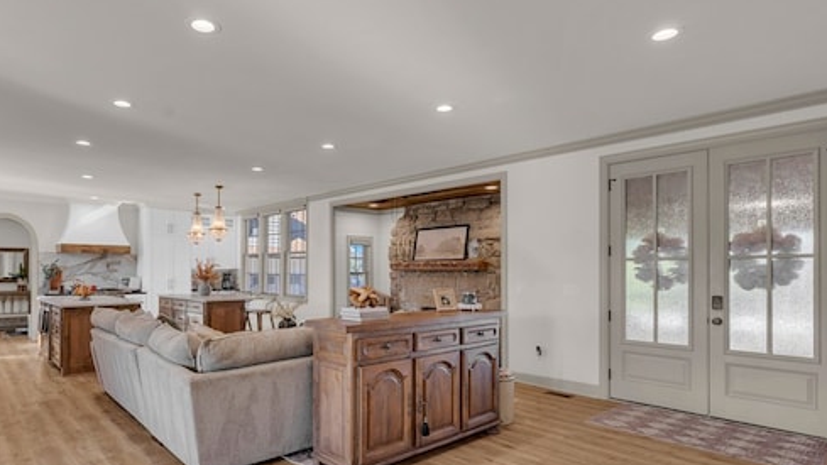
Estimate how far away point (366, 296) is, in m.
3.438
